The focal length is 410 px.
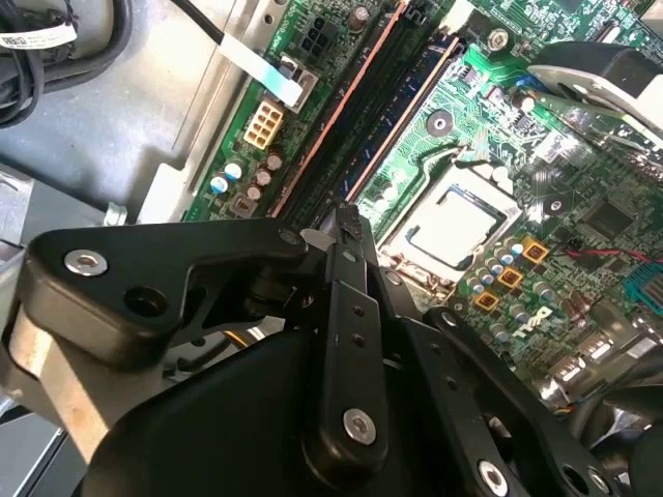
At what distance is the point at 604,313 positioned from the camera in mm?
235

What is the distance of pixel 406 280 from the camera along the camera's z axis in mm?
224

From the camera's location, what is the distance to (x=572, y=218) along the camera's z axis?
0.208m

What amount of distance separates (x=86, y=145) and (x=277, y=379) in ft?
0.628

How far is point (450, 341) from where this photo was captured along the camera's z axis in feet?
0.354

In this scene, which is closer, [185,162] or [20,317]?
[20,317]

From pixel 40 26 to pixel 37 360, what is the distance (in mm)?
141

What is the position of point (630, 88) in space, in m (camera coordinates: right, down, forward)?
(0.083, -0.044, 0.113)

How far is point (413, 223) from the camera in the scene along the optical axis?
0.205 metres

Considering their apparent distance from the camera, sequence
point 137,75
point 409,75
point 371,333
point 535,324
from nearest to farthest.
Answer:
point 371,333 < point 409,75 < point 137,75 < point 535,324

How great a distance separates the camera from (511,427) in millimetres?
88

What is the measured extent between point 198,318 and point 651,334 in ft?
0.719

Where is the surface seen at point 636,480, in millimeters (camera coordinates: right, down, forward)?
(128, 98, 171)

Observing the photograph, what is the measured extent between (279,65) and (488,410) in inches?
5.84

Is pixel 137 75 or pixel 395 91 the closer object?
pixel 395 91

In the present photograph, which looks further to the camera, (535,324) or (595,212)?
(535,324)

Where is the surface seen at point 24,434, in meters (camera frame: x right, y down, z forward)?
(-0.118, 0.072, 0.157)

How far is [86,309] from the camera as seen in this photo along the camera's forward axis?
63 millimetres

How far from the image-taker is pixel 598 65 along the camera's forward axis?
0.379 feet

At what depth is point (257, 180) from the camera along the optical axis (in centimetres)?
18.5

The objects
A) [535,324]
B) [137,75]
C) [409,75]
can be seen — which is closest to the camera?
[409,75]

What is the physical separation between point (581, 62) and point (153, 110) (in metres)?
0.179

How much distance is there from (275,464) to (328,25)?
0.150 metres
